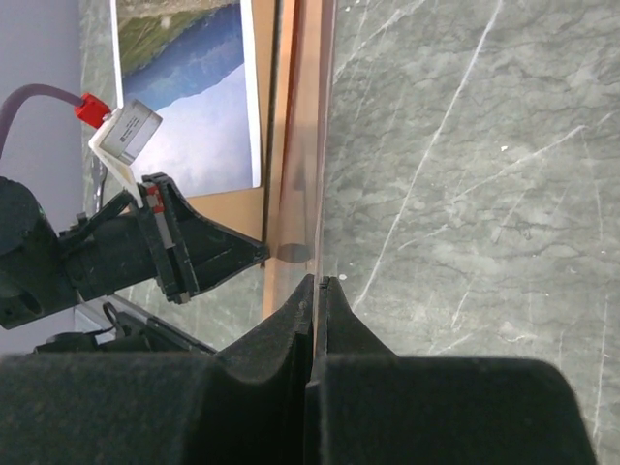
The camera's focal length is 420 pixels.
Give me the range from the camera to the point at (508, 229).
A: 10.7 inches
B: 4.9 inches
C: 2.2 inches
A
For this photo, is the point at (241, 307) or the point at (610, 139) closer to the camera?
A: the point at (610, 139)
B: the point at (241, 307)
A
Which of the two, the point at (412, 230) or the point at (544, 90), is further from the camera?
A: the point at (412, 230)
B: the point at (544, 90)
A
Need depth of the point at (568, 55) from the camera.
A: 20.7 inches
B: 6.4 inches
C: 9.5 inches
D: 14.0 inches
C
The point at (473, 188) is how far from the camera?
A: 11.3 inches
B: 22.8 inches
A
dist the point at (568, 55) to the point at (544, 90)?
A: 0.9 inches
B: 1.6 inches
A
Straight-line distance, the point at (508, 229) to the point at (473, 188)?
A: 2.9 inches
B: 1.4 inches
B
